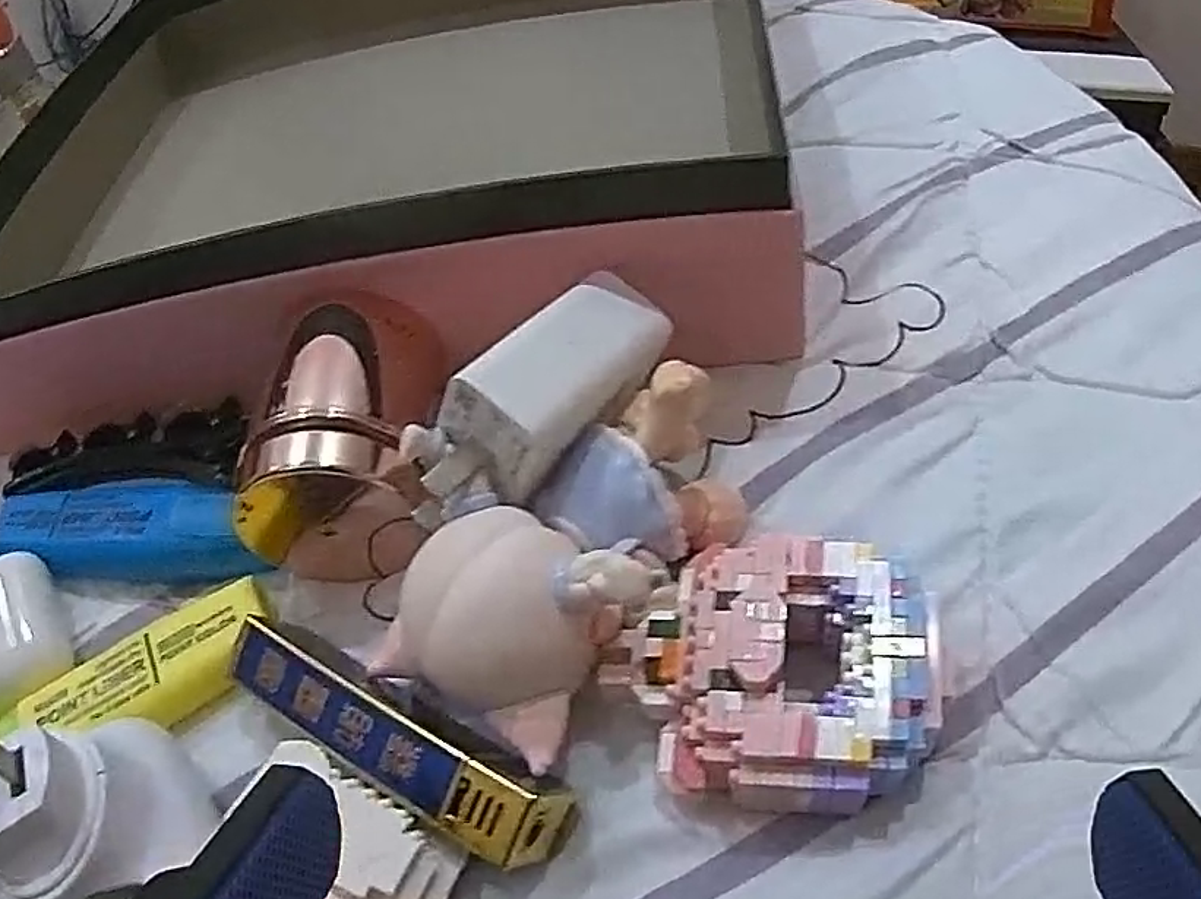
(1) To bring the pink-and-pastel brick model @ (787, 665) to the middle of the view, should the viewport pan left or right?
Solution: right
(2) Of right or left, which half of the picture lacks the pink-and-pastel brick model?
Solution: left
